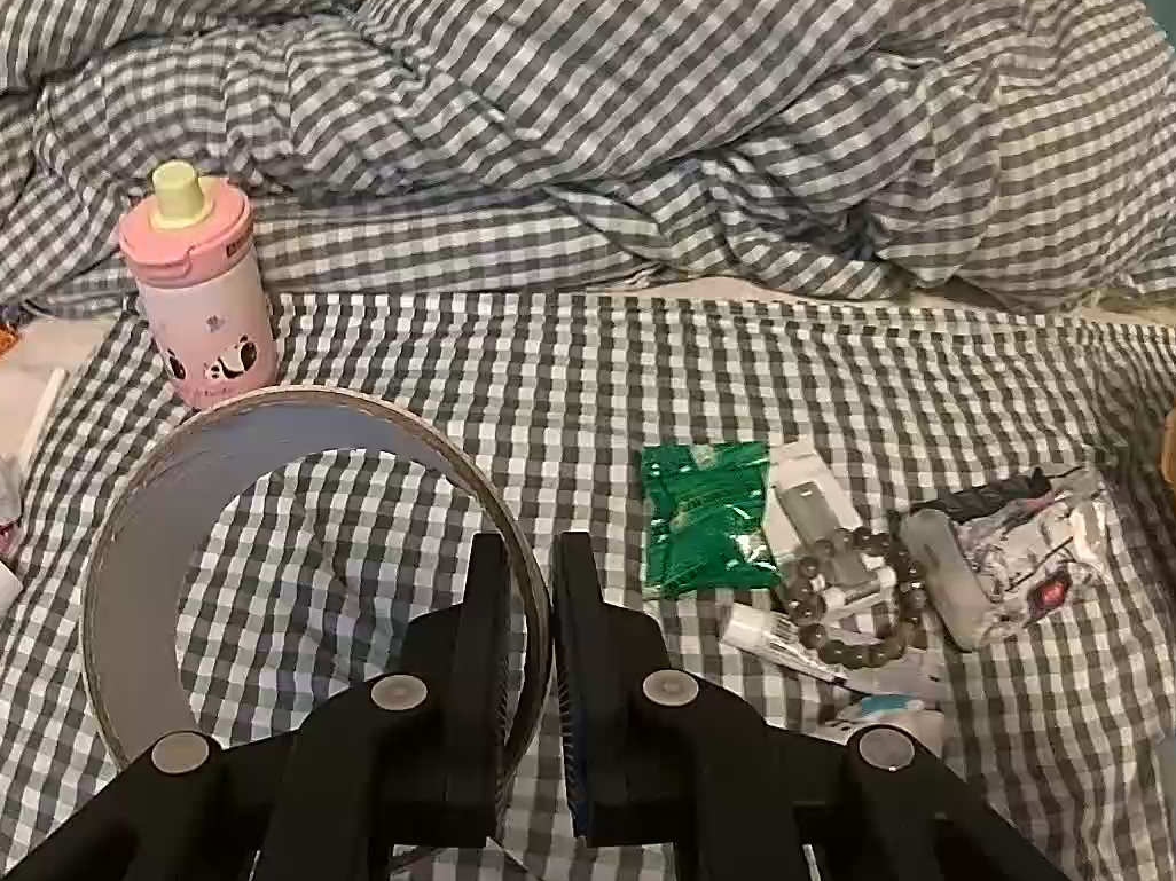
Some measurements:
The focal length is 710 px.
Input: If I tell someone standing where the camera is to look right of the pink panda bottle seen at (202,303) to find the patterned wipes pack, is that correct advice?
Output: Yes.
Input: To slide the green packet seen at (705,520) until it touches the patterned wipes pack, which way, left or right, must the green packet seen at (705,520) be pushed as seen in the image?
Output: Right.
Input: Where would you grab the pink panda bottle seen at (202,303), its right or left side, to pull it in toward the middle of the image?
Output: Right.
